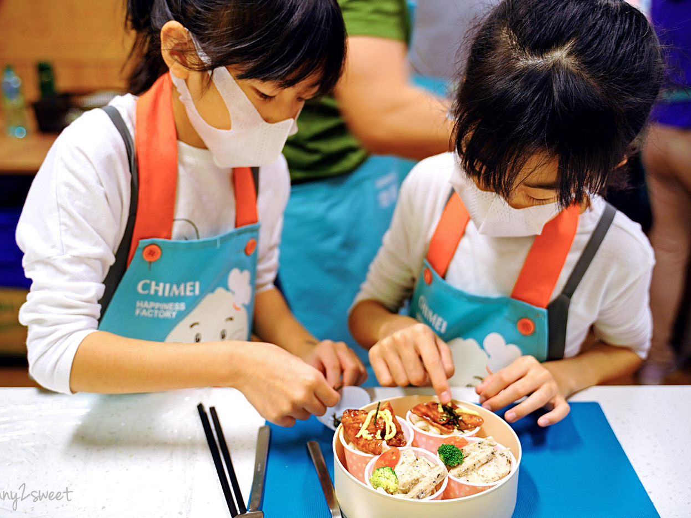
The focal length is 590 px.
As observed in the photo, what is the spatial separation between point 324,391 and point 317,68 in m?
0.48

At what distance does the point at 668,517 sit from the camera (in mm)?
761

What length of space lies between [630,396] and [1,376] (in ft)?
7.67

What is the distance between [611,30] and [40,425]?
1.00 meters

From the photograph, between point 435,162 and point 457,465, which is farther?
point 435,162

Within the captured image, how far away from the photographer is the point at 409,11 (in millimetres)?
1356

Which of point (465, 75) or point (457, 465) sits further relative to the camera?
point (465, 75)

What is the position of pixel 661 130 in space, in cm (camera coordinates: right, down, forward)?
(106, -43, 199)

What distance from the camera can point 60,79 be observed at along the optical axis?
2823mm

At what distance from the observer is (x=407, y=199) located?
1187mm

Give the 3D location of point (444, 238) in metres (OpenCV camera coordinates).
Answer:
(0.19, -0.04, 1.11)

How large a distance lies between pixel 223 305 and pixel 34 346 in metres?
0.34

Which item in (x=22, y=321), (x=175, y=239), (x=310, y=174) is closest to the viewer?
(x=22, y=321)

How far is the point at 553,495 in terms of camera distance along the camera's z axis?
2.59ft

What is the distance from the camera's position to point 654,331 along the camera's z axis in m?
2.36

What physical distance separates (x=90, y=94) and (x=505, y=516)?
7.78ft

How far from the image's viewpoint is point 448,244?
111 centimetres

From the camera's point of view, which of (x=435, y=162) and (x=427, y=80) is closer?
(x=435, y=162)

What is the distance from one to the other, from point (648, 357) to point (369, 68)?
6.00 feet

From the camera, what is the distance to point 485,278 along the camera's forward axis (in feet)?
3.55

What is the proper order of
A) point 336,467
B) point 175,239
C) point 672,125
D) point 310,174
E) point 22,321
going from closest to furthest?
point 336,467, point 22,321, point 175,239, point 310,174, point 672,125

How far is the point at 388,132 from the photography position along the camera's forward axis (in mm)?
1292

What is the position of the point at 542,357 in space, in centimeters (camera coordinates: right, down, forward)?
(35, 18, 106)
